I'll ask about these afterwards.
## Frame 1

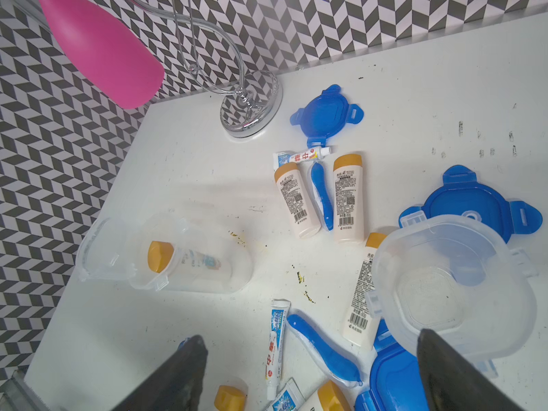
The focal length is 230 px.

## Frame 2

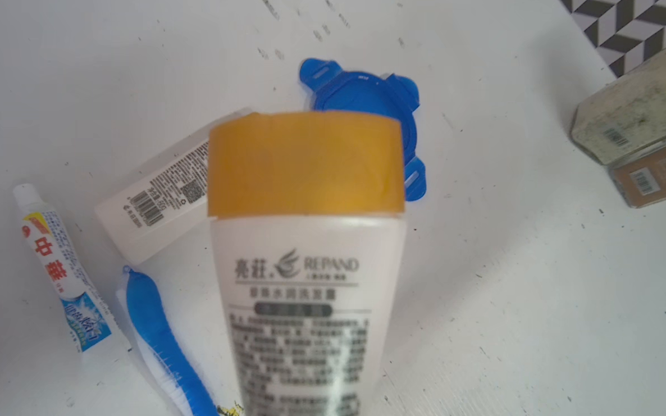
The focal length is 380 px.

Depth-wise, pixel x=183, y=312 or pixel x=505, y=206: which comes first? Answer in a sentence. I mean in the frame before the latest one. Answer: Of pixel x=183, y=312 and pixel x=505, y=206, the lower depth value goes to pixel x=505, y=206.
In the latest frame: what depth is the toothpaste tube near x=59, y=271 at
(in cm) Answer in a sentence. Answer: The toothpaste tube near x=59, y=271 has a depth from the camera of 18.7 cm.
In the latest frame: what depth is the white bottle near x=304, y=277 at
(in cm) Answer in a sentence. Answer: The camera sees the white bottle near x=304, y=277 at a depth of 5.7 cm.
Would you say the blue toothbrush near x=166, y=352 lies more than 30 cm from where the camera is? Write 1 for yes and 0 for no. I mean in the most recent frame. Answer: 0
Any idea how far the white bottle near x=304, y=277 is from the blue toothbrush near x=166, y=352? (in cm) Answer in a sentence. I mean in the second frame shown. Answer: Taking depth into account, the white bottle near x=304, y=277 and the blue toothbrush near x=166, y=352 are 18.1 cm apart.
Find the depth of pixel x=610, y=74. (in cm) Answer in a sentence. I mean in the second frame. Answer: From where the picture was taken, pixel x=610, y=74 is about 43.9 cm away.
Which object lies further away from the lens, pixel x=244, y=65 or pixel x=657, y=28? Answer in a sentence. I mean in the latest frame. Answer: Between pixel x=244, y=65 and pixel x=657, y=28, the more distant from the lens is pixel x=657, y=28.
